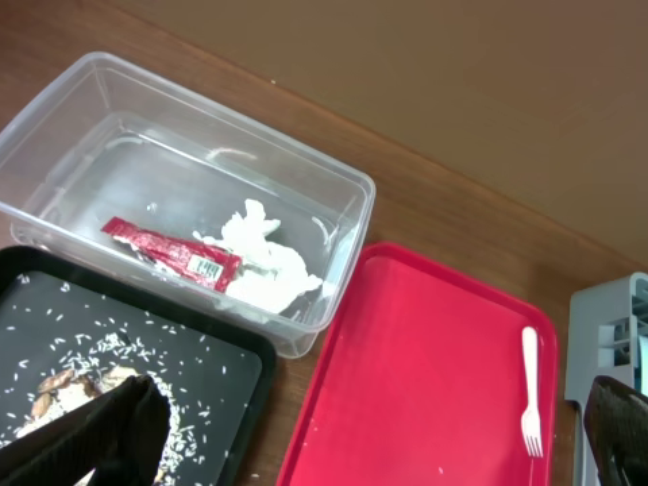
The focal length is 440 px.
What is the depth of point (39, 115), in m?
0.391
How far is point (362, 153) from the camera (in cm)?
61.7
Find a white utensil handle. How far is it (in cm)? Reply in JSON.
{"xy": [531, 338], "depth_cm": 57.5}
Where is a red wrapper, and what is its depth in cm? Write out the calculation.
Pixel: (201, 262)
Opposite edges: (110, 220), (232, 276)
Span in the image = sqrt((232 - 110)^2 + (276 - 220)^2) = 134 px
Physical span: about 13.6 cm
Distance from the camera = focal length * physical span / span in the image = 440 * 13.6 / 134 = 44.7 cm
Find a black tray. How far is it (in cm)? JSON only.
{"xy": [216, 362], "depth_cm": 44.2}
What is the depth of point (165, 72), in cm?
56.0
